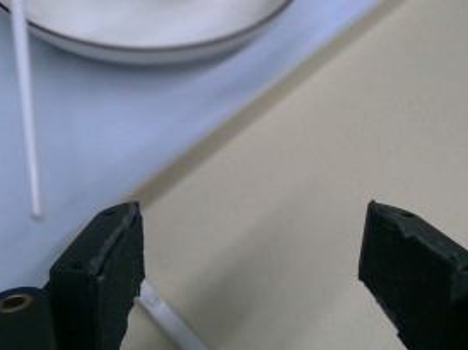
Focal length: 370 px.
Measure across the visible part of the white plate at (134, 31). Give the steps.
True size ≈ 10.4 cm
Edge pixels: (31, 32), (260, 32)
Size in pixels = 260 - 31 = 229 px
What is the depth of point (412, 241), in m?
0.079
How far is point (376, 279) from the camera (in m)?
0.092
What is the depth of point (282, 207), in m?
0.169
